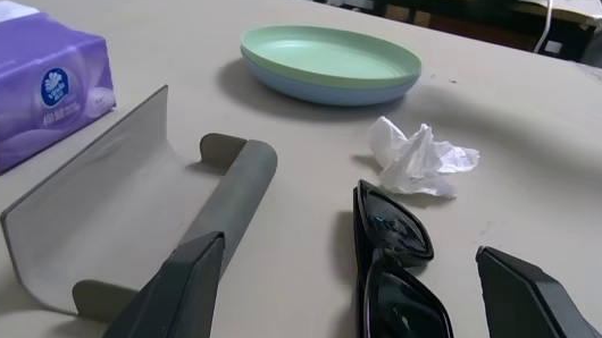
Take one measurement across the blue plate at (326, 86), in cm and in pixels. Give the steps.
True size: about 14.7 cm
Endpoints: (256, 78), (402, 95)
Size in pixels = sqrt((402 - 256)^2 + (95 - 78)^2) = 147 px
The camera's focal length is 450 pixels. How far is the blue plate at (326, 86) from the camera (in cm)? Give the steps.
Depth = focal length * true size / size in pixels = 450 * 14.7 / 147 = 45.0 cm
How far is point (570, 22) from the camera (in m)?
0.965
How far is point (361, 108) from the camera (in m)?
0.449
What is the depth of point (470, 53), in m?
0.650
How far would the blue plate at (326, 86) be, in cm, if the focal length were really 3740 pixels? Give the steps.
Depth = focal length * true size / size in pixels = 3740 * 14.7 / 147 = 374.0 cm
